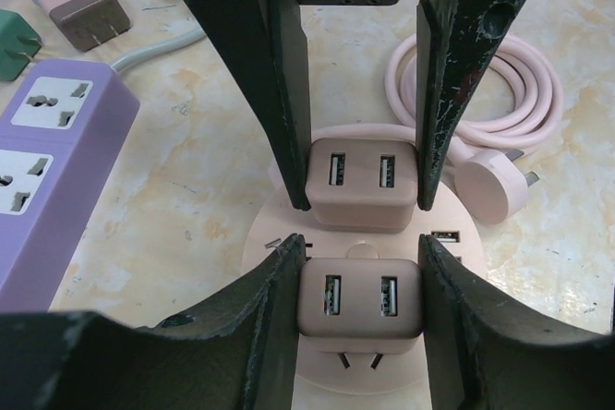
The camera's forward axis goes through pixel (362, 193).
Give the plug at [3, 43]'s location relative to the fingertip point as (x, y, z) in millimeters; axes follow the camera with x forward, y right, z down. 102, -228, -115
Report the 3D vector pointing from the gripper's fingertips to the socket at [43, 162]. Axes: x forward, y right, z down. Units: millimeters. 51, -162, -36
